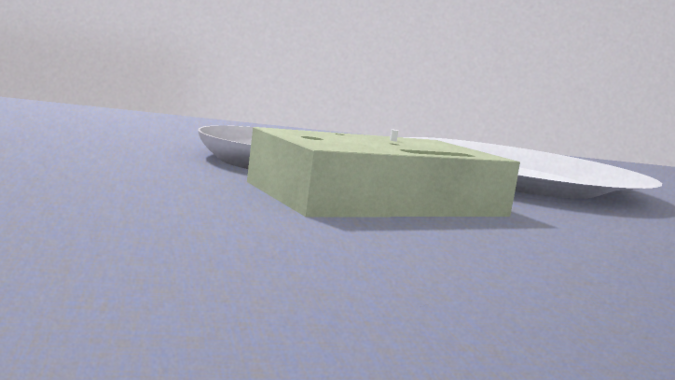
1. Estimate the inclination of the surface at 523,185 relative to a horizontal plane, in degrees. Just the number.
25
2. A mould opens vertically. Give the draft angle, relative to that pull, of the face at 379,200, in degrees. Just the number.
0
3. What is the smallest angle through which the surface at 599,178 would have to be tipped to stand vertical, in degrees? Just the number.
71
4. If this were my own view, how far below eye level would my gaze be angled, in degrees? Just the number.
11
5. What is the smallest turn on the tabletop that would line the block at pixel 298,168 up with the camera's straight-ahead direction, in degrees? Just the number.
59
